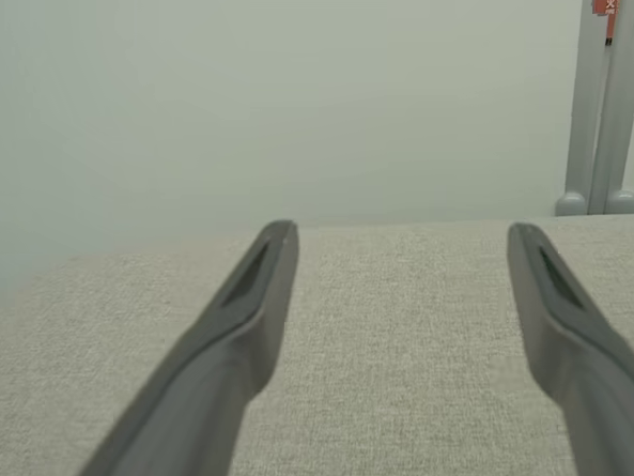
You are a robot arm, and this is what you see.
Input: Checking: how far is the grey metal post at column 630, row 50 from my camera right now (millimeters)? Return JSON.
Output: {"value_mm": 548}
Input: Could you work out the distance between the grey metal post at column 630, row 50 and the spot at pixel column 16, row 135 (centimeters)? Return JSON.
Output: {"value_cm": 78.8}
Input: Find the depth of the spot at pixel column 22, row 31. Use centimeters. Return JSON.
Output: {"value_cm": 66.7}
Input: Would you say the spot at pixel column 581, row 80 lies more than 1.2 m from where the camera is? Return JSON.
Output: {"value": false}
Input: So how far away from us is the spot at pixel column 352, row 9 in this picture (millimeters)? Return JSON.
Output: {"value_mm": 583}
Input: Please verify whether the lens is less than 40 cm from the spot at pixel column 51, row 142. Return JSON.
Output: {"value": false}
